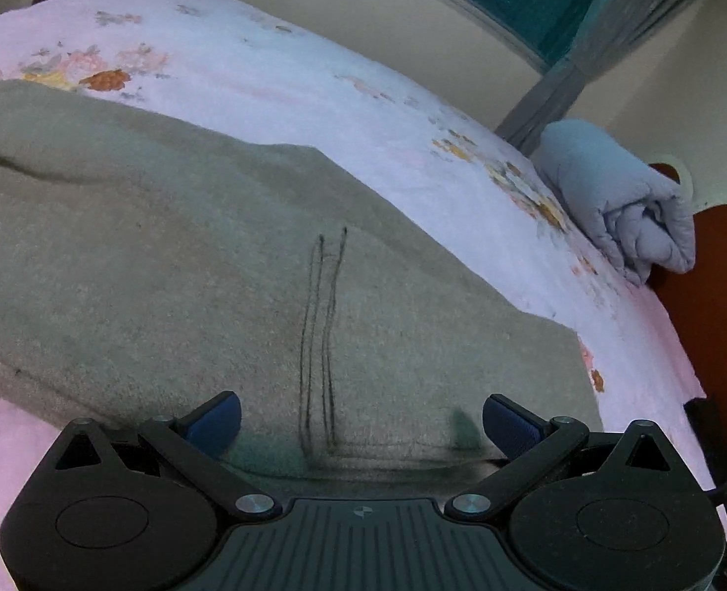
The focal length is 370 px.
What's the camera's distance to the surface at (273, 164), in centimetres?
25.6 centimetres or so.
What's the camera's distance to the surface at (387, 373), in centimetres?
18.1 centimetres or so.
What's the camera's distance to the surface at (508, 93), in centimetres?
153.3 centimetres or so.
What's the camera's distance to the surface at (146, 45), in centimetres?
35.7 centimetres or so.
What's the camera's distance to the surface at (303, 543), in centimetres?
5.0 centimetres or so.
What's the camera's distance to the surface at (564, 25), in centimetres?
128.9 centimetres or so.
